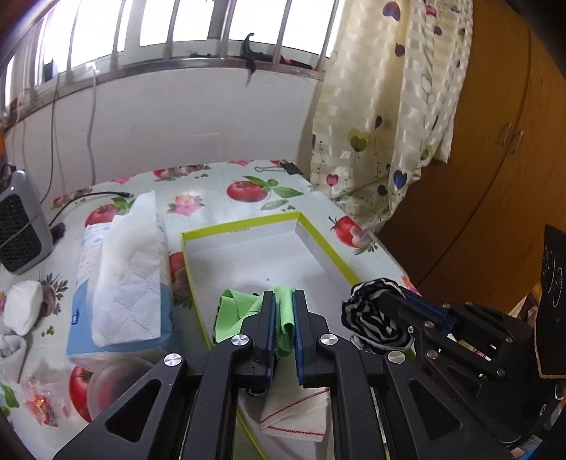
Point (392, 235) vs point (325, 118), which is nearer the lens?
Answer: Point (325, 118)
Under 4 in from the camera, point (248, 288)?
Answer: Nope
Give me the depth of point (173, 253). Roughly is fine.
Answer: 9 in
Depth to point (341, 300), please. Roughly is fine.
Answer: 9 in
